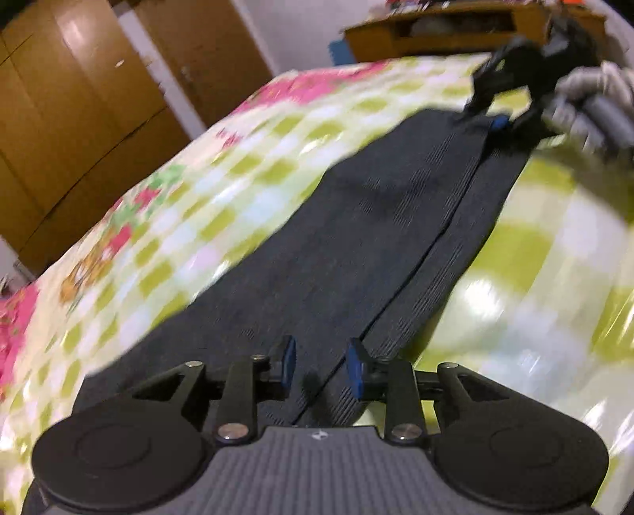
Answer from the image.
How far is point x=385, y=66 from where the picture was taken? -> approximately 70.0 centimetres
Camera-to-point x=287, y=34 range? -> approximately 208.7 centimetres
Let me check the distance from point x=287, y=34 to point x=264, y=309. -> approximately 297.3 centimetres
For the log: distance between point x=86, y=161 and point x=562, y=174? -> approximately 241.0 centimetres
